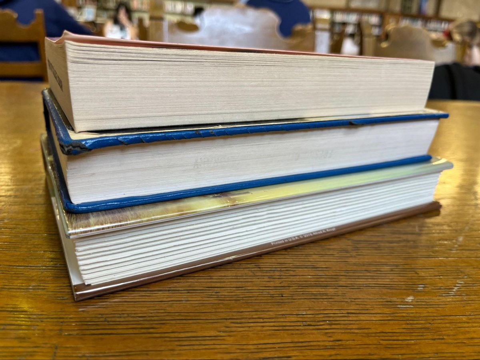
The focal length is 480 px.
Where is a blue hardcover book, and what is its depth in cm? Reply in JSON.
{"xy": [224, 155], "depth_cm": 28.2}
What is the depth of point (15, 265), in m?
0.28
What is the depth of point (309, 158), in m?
0.32
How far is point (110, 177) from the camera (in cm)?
25.6
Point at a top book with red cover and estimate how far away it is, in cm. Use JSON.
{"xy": [221, 84], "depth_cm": 26.6}
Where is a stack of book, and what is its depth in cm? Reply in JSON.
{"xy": [225, 154], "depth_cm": 28.2}
